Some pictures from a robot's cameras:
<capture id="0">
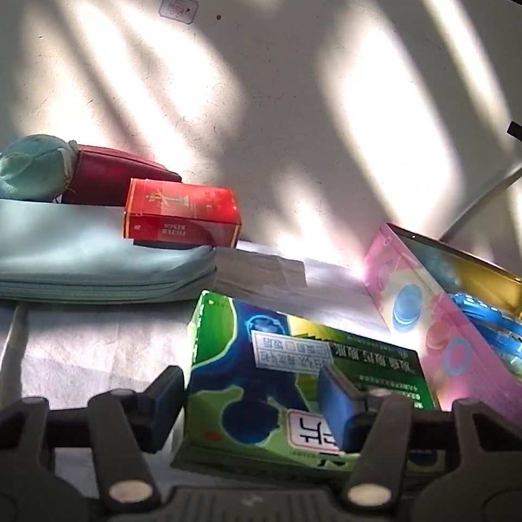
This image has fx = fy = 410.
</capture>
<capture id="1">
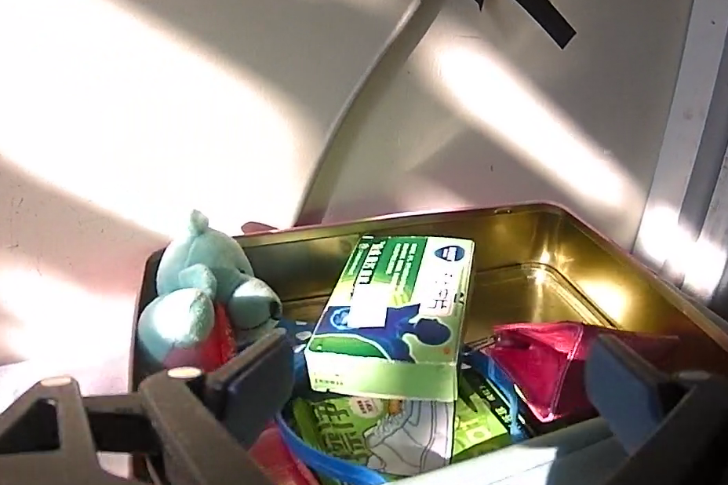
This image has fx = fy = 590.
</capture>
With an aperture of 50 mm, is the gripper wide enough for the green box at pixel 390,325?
no

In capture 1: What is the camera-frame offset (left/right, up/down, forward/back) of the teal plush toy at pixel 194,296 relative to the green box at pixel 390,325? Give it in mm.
87 mm to the left; 22 mm up; 58 mm back

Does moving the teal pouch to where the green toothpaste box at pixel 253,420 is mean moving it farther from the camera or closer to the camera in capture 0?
closer

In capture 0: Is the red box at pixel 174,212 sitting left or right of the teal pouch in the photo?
right

